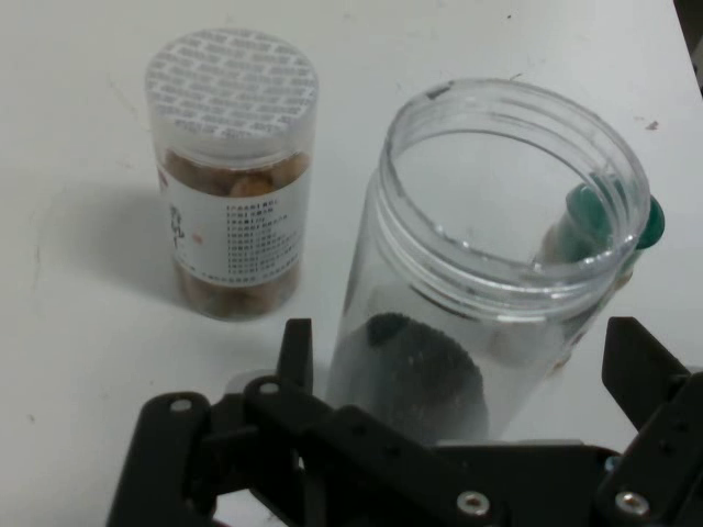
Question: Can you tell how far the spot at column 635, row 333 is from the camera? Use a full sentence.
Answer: From where the picture was taken, the spot at column 635, row 333 is about 0.17 metres away.

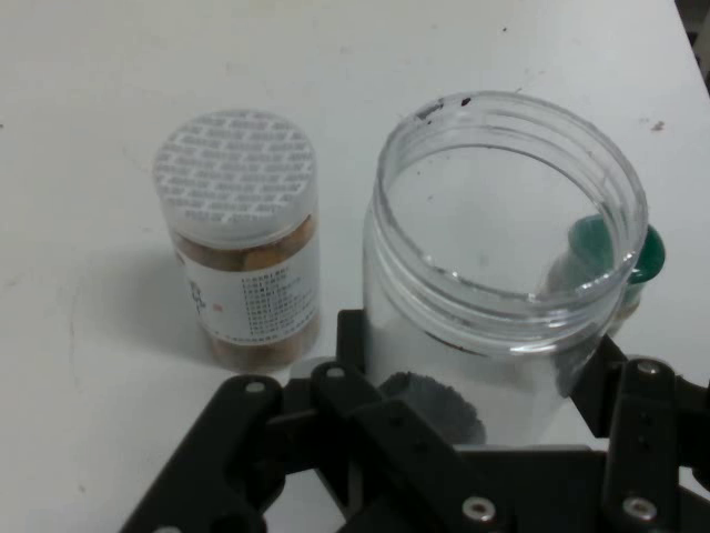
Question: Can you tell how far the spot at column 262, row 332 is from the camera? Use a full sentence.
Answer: From where the picture was taken, the spot at column 262, row 332 is about 0.31 metres away.

